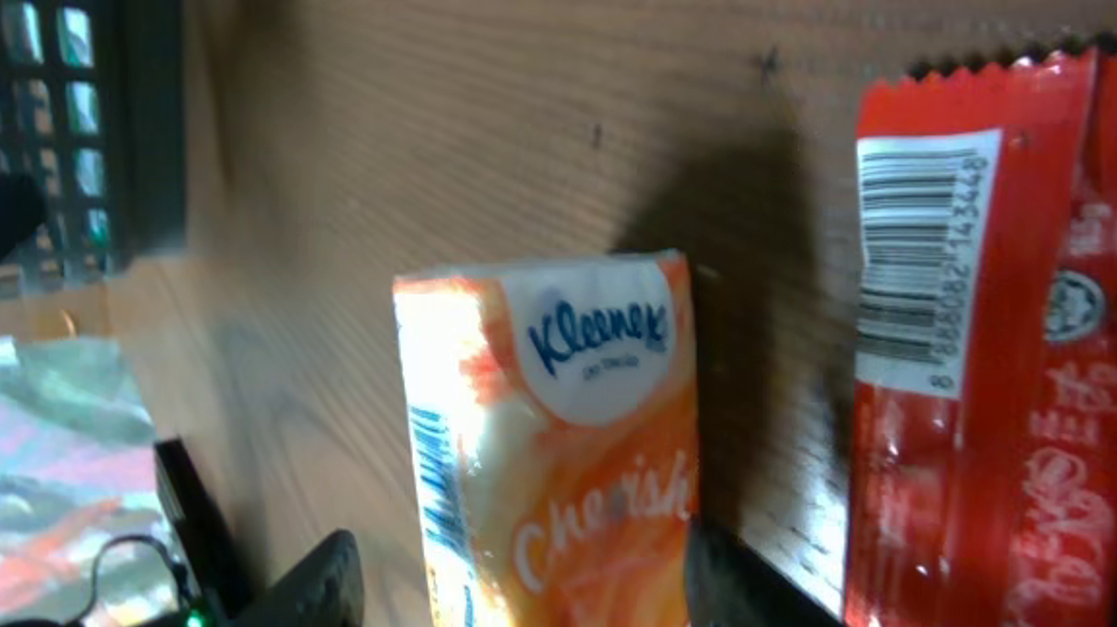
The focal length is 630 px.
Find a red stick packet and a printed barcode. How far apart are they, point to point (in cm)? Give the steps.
Red stick packet: pixel (992, 148), depth ~ 7.3 cm
Printed barcode: pixel (924, 175), depth ~ 7.7 cm
Difference across the image ~ 0.5 cm
Depth difference = 7.7 - 7.3 = 0.4 cm
Straight-line distance = sqrt(difference across the image**2 + depth difference**2) = sqrt(0.5**2 + 0.4**2) = 0.6 cm
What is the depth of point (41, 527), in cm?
86.4
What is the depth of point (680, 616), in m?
0.112
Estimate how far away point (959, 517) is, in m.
0.078
